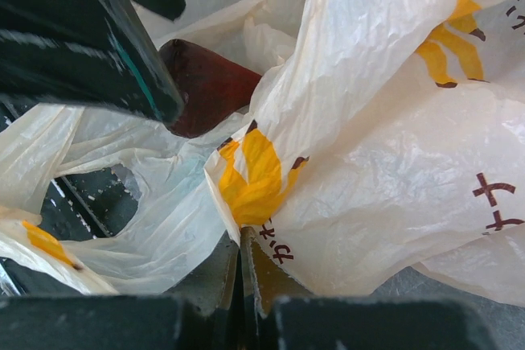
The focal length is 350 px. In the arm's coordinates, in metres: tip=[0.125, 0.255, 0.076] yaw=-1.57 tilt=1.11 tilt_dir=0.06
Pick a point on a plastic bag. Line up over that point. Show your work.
Plastic bag: pixel (402, 160)
Going straight down, the gripper lands at: (240, 234)
Error right in the image ≈ 0.064 m
Error up in the image ≈ 0.026 m
Image right, in the arm's axes = (cos(yaw), sin(yaw)) = (cos(-1.57), sin(-1.57)) = (0.001, -1.000)
Image up, in the arm's axes = (-sin(yaw), cos(yaw)) = (1.000, 0.001)
Move = error right × image right + error up × image up = 0.064 × (0.001, -1.000) + 0.026 × (1.000, 0.001) = (0.026, -0.064) m
Target = tip + move = (0.125, 0.255) + (0.026, -0.064) = (0.151, 0.191) m
Distance to move = √(0.026² + (-0.064)²) = 0.069 m
Lined up before moving (within 0.02 m)? 0.069 ≥ 0.02, so no
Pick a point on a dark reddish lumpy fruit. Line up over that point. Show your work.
Dark reddish lumpy fruit: pixel (215, 82)
Going straight down, the gripper lands at: (240, 234)
Error right in the image ≈ -0.016 m
Error up in the image ≈ 0.082 m
Image right, in the arm's axes = (cos(yaw), sin(yaw)) = (cos(-1.57), sin(-1.57)) = (0.001, -1.000)
Image up, in the arm's axes = (-sin(yaw), cos(yaw)) = (1.000, 0.001)
Move = error right × image right + error up × image up = -0.016 × (0.001, -1.000) + 0.082 × (1.000, 0.001) = (0.082, 0.016) m
Target = tip + move = (0.125, 0.255) + (0.082, 0.016) = (0.207, 0.271) m
Distance to move = √(0.082² + 0.016²) = 0.084 m
Lined up before moving (within 0.02 m)? 0.084 ≥ 0.02, so no
